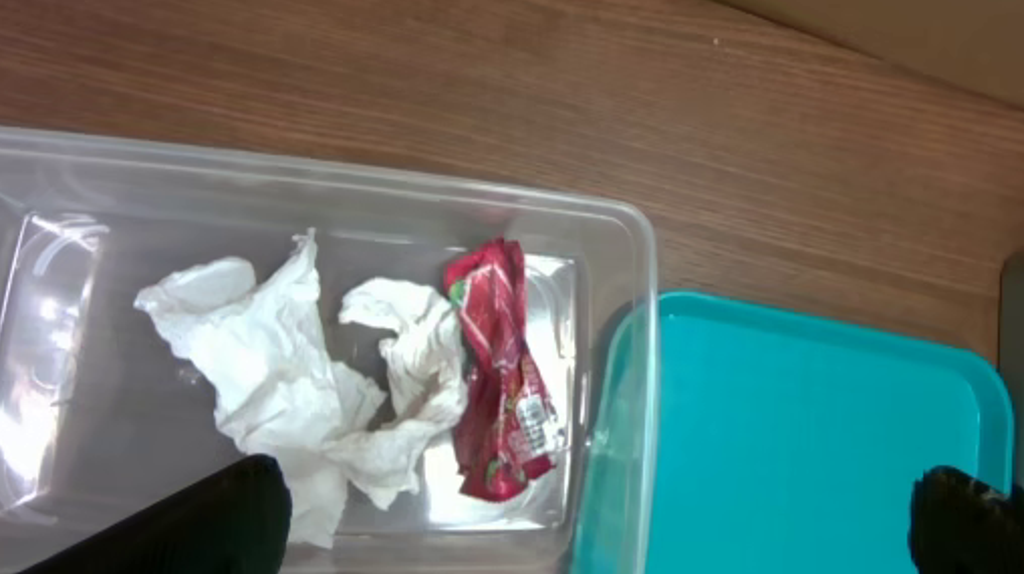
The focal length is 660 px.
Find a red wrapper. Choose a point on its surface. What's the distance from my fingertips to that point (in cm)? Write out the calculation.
Where the fingertips would meet: pixel (598, 493), depth ≈ 9.5 cm
Red wrapper: pixel (504, 434), depth ≈ 34.3 cm
Ahead = object depth - fingertip depth = 34.3 - 9.5 = 24.8 cm
Right of the fingertips ≈ -5.1 cm
Down from the fingertips ≈ 5.7 cm
Distance = √(ahead² + right² + down²) = √(24.8² + (-5.1)² + 5.7²) = 26.0 cm
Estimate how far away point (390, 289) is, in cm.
35.1
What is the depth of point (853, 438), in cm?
44.5
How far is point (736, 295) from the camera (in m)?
0.44
